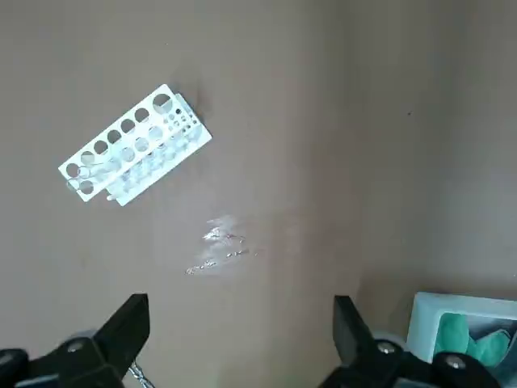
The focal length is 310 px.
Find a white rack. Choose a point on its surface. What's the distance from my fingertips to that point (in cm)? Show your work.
Where the fingertips would meet: pixel (243, 300), depth ~ 15.6 cm
White rack: pixel (133, 145), depth ~ 48.5 cm
Forward = object depth - fingertip depth = 48.5 - 15.6 = 32.9 cm
Right of the fingertips ~ -18.8 cm
Down from the fingertips ~ -13.2 cm
Distance = sqrt(forward**2 + right**2 + down**2) = sqrt(32.9**2 + (-18.8)**2 + (-13.2)**2) = 40.1 cm
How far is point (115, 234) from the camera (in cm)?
61.1
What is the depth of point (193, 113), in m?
0.560
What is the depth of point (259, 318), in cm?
64.1
